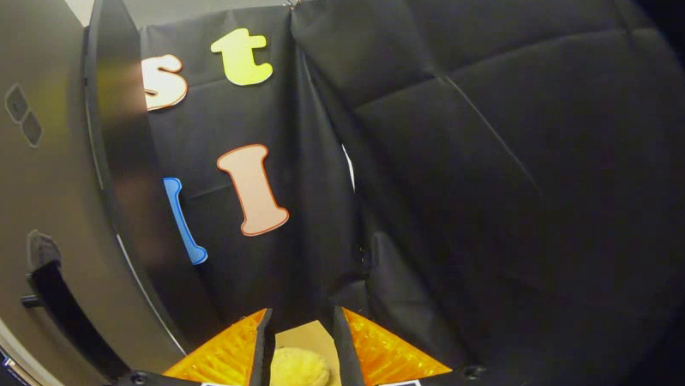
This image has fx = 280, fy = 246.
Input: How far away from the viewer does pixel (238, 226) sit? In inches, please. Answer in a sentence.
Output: The estimated depth of pixel (238, 226) from the camera is 29.9 inches.
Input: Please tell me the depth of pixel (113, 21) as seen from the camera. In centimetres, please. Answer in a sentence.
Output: Relative to the camera, pixel (113, 21) sits at a depth of 23.6 centimetres.
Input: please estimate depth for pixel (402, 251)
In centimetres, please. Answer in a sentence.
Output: Measured from the camera, pixel (402, 251) is 77.8 centimetres away.
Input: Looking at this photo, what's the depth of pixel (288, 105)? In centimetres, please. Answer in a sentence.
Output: In camera coordinates, pixel (288, 105) has a depth of 82.9 centimetres.
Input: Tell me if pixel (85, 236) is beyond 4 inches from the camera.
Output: yes
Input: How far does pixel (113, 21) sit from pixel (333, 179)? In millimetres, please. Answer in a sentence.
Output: The actual distance between pixel (333, 179) and pixel (113, 21) is close to 739 millimetres.
